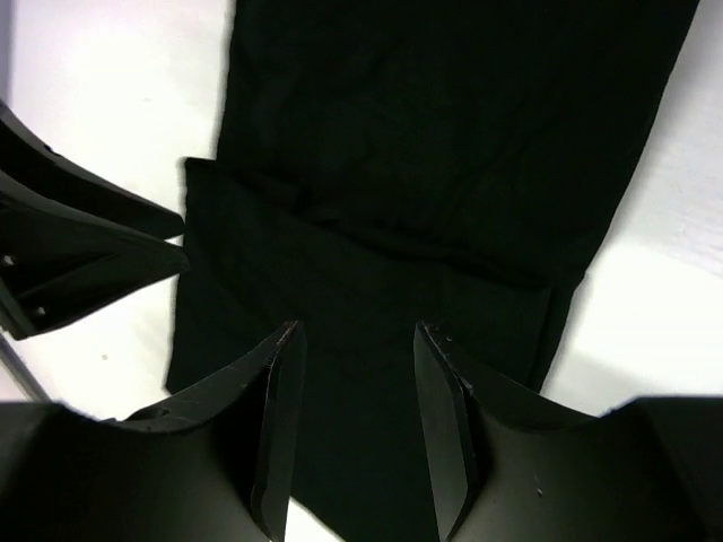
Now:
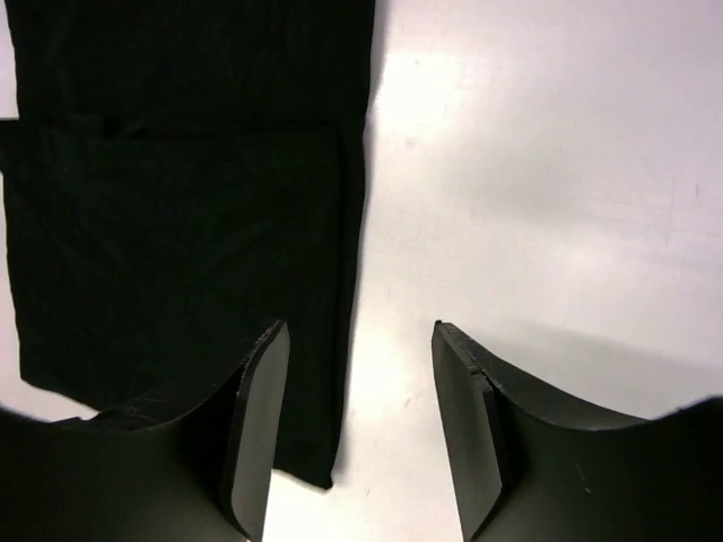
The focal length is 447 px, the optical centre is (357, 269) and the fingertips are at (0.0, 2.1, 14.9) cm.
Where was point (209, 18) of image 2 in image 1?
[436, 124]
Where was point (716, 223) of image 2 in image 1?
out of view
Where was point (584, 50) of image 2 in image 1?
out of view
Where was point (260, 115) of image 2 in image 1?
[465, 242]
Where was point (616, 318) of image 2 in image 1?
out of view
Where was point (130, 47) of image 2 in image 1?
[340, 129]
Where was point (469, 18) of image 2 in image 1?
out of view
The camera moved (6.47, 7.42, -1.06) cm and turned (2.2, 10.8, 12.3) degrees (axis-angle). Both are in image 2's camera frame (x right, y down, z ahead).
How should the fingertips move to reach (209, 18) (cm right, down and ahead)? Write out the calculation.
Match in image 1: (436, 124)
Lens distortion: small
Without the rotation = (436, 124) rotated by (-2.2, -10.8, -12.3) degrees = (321, 140)
Parallax in y = 140 - 18 = 122 px
Pixels from centre = 140 - 269 = -129 px
Depth = (focal length * move down - pixels from centre * move ahead) / parallax = (447 * 7.42 - (-129) * (-1.06)) / 122 = (3316.74 - 136.74) / 122 = 3180 / 122 = 26.1 cm
Right of the camera ~ -8.8 cm
Down from the camera ~ -14.8 cm
Offset = (right, down, depth) - fingertips = (-8.8, -14.8, 26.1) - (0.0, 2.1, 14.9) = (-8.8, -16.9, 11.2) cm
Between the fingers? no
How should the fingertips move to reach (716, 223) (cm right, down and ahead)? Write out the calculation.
Match in image 1: out of view, so can't triangulate
Depth by eye ~ 18.4 cm
Right of the camera ~ 15.0 cm
Down from the camera ~ -1.9 cm
Offset = (right, down, depth) - fingertips = (15.0, -1.9, 18.4) - (0.0, 2.1, 14.9) = (15.0, -4.0, 3.5) cm
Between the fingers? no
